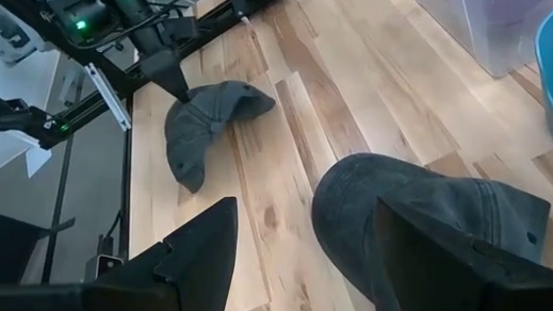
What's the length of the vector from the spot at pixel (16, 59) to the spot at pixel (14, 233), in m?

About 1.398 m

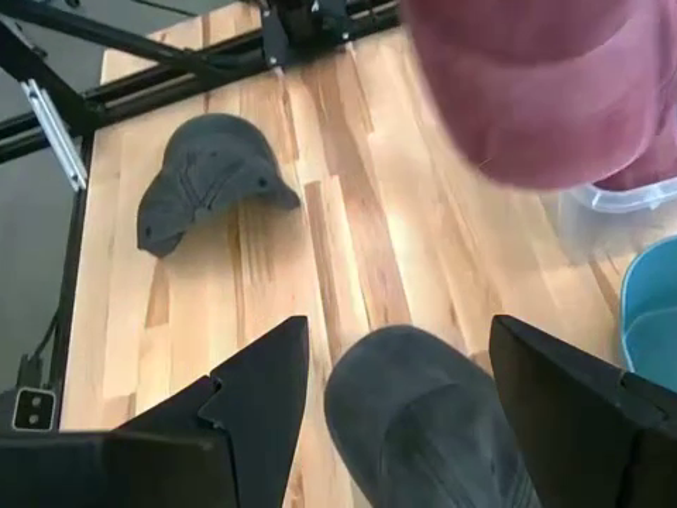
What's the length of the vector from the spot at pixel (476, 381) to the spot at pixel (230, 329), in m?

About 0.267 m

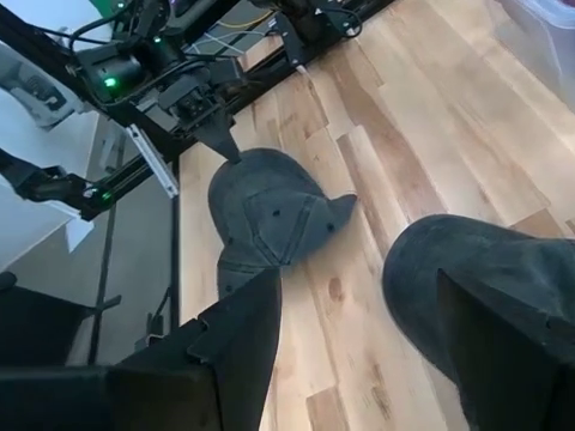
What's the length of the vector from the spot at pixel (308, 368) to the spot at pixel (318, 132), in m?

About 0.347 m

